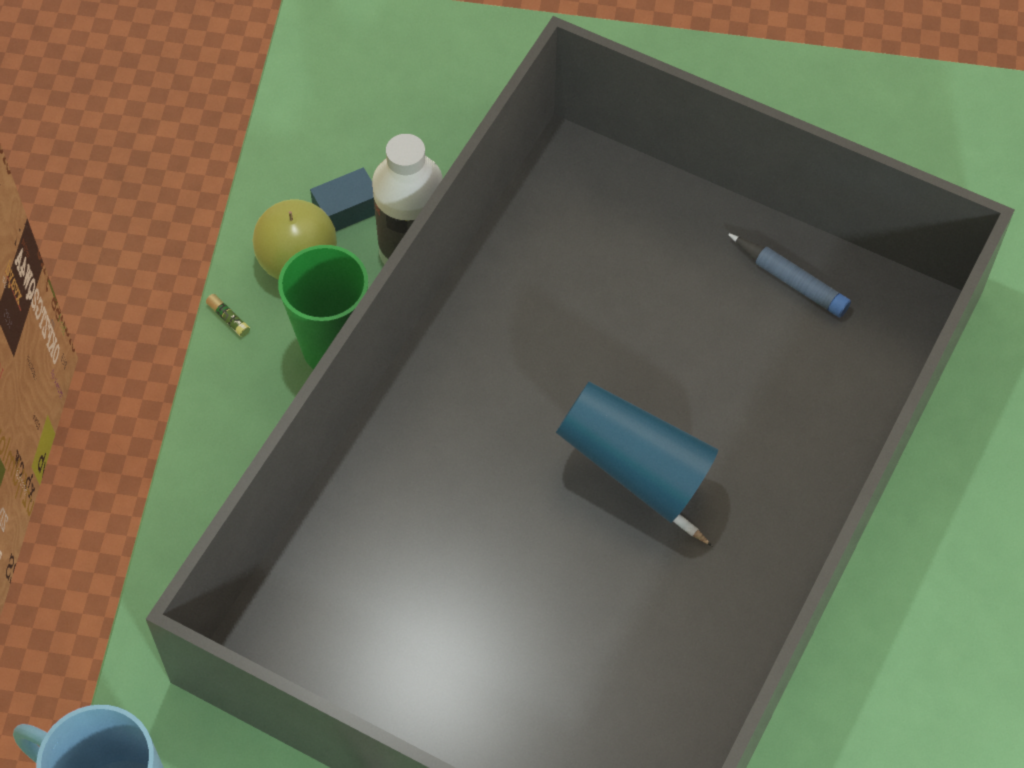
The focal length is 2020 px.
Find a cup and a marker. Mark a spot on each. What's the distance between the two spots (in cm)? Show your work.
Cup: pixel (638, 449), depth ≈ 149.3 cm
Marker: pixel (795, 277), depth ≈ 163.7 cm
Difference in the image plane ≈ 19.2 cm
Depth difference = 163.7 - 149.3 = 14.4 cm
Straight-line distance = √(difference in the image plane² + depth difference²) = √(19.2² + 14.4²) = 24.0 cm
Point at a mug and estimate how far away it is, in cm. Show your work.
Pixel: (90, 741)
Edge pixels: (13, 736), (149, 736)
Apparent span = 149 - 13 = 136 px
Real span ≈ 9.3 cm
Distance = focal length · real span / apparent span = 2020 · 9.3 / 136 = 138.1 cm
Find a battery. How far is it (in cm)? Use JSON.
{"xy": [228, 315], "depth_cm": 162.7}
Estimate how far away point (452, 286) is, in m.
1.650
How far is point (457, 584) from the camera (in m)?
1.520
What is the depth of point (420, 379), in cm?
160.7
